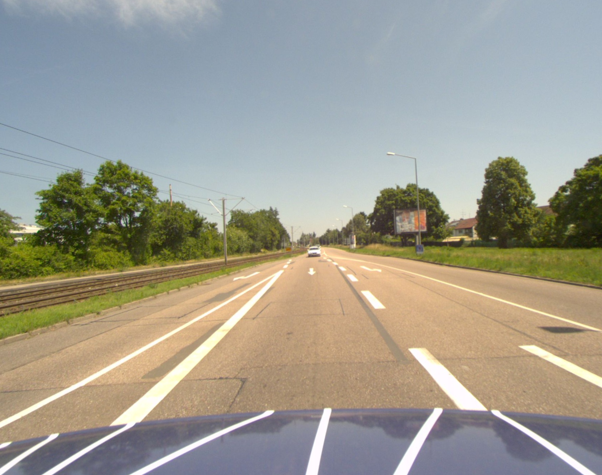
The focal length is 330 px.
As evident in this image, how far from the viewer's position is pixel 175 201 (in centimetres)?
5015

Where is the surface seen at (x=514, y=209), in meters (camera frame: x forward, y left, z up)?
(47.86, -32.99, 4.28)

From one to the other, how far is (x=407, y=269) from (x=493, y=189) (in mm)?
40858

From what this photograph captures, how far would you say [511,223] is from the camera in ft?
155

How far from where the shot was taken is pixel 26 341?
725 centimetres

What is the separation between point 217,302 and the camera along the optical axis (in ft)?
36.1

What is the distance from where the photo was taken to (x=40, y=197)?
29.7 metres

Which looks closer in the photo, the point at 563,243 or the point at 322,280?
the point at 322,280

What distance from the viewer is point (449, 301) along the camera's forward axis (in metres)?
8.90

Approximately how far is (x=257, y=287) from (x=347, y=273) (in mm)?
5840

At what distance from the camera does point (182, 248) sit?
159 ft

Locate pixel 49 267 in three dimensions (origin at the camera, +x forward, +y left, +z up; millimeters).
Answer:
(27509, 19663, -2437)

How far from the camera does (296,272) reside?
67.7 feet

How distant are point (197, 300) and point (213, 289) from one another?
303 centimetres

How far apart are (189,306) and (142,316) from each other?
148 centimetres

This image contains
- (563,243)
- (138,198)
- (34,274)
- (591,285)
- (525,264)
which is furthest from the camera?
(563,243)

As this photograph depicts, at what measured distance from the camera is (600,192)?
3077 centimetres

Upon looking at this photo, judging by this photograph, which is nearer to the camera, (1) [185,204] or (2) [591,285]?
(2) [591,285]

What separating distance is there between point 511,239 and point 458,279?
49.6 metres

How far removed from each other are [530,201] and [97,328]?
57410mm

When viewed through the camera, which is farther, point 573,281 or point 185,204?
point 185,204

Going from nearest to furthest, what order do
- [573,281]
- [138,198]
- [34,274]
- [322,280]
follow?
[573,281] → [322,280] → [34,274] → [138,198]

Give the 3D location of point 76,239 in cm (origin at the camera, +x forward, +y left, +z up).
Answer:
(3012, 1930, -24)
